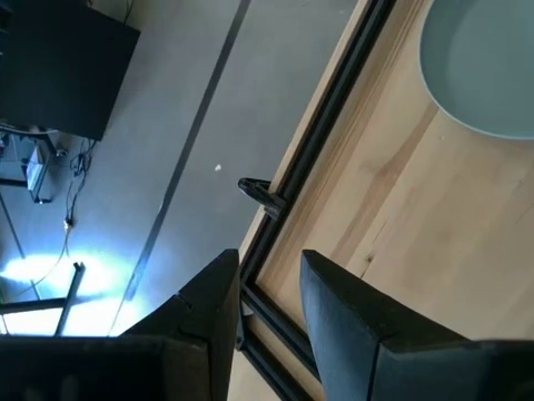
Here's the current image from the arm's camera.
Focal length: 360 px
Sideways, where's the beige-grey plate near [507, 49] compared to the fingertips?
right: 8.5 inches
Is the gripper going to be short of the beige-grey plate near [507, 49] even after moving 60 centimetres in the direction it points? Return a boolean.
false
